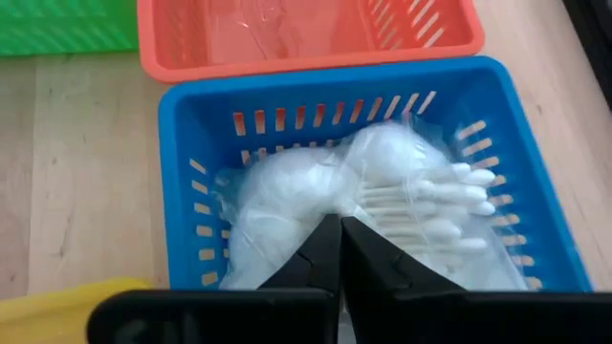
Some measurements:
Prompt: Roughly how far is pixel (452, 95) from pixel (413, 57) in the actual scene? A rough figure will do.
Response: Best guess: 2 cm.

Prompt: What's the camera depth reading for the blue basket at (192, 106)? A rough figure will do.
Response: Somewhere near 9 cm.

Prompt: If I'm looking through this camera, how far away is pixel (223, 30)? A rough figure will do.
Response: Around 16 cm.

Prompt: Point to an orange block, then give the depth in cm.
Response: I don't see an orange block.

